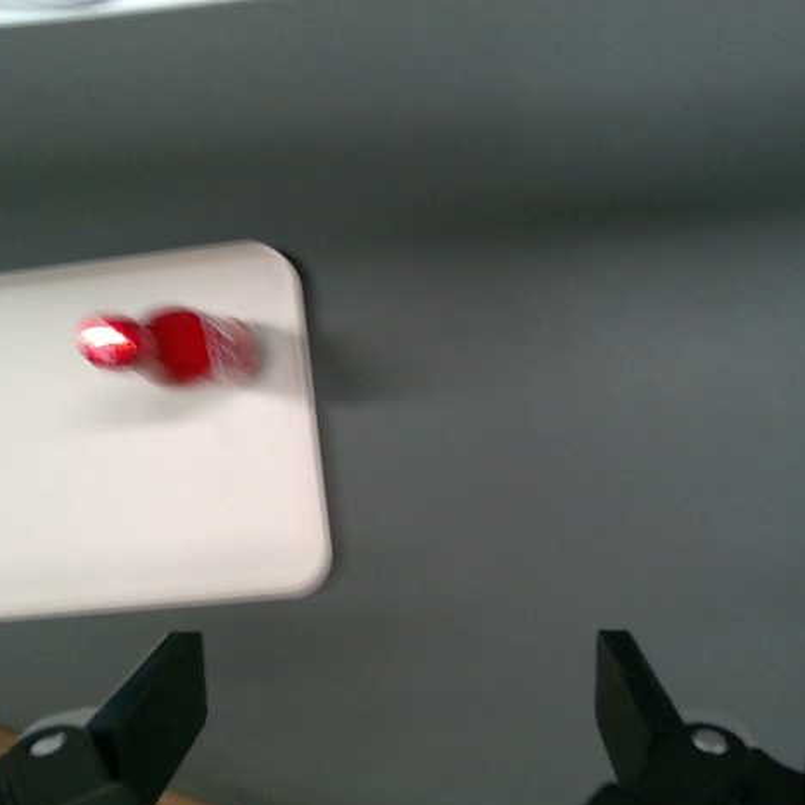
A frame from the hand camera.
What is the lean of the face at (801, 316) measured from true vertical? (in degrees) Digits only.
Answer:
90
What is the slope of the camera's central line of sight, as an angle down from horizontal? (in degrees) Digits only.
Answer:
85
